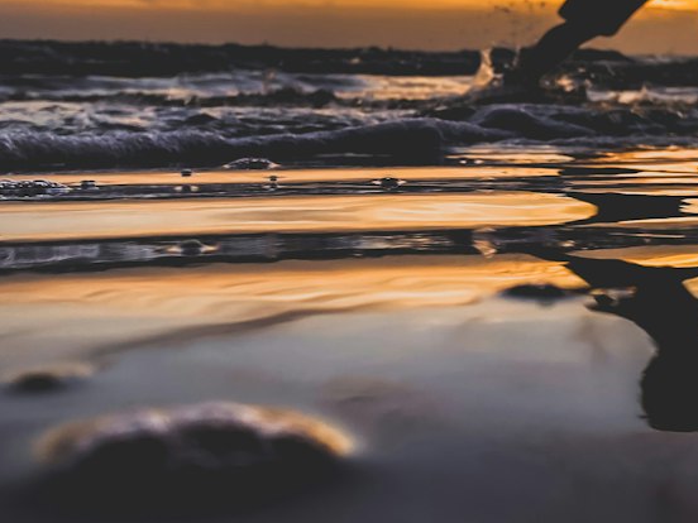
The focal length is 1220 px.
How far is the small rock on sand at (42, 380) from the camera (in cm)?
53.3
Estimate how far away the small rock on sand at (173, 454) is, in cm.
41.4
